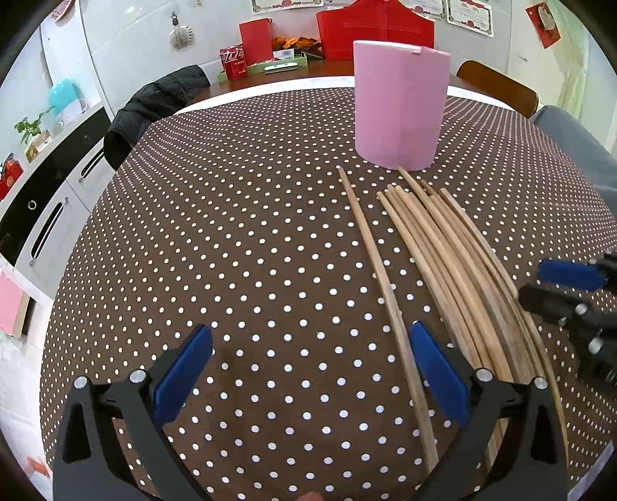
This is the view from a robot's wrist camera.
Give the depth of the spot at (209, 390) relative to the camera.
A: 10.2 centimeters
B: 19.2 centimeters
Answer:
A: 10.2 centimeters
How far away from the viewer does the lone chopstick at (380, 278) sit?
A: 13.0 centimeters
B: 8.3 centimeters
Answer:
A: 13.0 centimeters
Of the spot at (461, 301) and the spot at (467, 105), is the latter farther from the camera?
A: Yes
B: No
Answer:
A: Yes
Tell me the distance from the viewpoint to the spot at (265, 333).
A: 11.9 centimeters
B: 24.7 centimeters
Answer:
A: 11.9 centimeters
